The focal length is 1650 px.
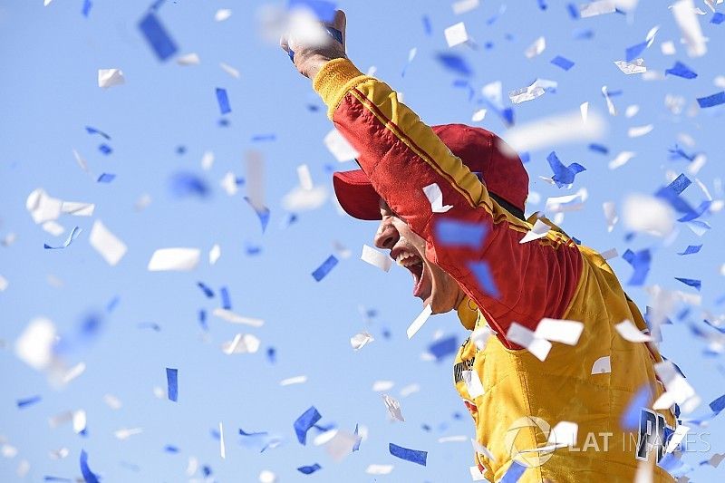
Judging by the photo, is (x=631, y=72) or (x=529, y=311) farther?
(x=631, y=72)

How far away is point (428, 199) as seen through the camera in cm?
385

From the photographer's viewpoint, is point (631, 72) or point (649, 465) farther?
point (631, 72)

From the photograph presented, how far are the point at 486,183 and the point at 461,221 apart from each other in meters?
1.23

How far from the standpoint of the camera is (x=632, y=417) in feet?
15.1

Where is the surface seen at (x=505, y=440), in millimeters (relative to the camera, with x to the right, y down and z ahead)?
(407, 568, 4711)

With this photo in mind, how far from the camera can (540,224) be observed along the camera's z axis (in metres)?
4.46

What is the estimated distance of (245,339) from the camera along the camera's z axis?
5.86 meters

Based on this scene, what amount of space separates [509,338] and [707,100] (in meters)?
2.16

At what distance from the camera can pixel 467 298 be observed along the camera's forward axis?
584 centimetres

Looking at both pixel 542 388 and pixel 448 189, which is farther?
pixel 542 388

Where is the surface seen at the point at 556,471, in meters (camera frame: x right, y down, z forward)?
(0.53, 0.62, 4.48)

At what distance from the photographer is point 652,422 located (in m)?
4.77

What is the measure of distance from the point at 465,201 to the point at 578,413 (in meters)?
0.93

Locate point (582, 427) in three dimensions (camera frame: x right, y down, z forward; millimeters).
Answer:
(601, 508, 4516)

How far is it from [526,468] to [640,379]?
44 centimetres

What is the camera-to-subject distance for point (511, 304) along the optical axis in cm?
411

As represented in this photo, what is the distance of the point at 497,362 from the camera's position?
4770mm

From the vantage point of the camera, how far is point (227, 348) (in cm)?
589

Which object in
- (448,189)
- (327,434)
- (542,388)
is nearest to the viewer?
(448,189)

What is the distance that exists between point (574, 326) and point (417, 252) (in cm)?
167

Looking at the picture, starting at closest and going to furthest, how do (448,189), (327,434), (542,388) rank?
1. (448,189)
2. (542,388)
3. (327,434)

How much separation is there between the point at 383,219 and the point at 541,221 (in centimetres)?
130
